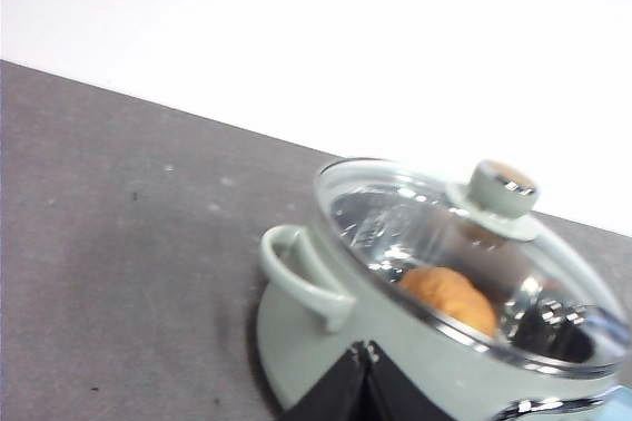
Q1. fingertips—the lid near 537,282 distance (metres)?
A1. About 0.320 metres

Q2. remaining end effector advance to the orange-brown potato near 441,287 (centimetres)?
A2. About 21.6 centimetres

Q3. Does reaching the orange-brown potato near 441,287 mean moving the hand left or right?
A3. Right

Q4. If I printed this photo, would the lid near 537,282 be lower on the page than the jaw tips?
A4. No

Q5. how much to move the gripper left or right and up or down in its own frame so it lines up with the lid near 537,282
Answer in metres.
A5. Right 0.144 metres; down 0.095 metres

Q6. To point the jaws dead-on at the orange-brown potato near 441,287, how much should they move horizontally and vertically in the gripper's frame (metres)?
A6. Right 0.055 metres; down 0.077 metres

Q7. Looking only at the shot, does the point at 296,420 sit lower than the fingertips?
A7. Yes

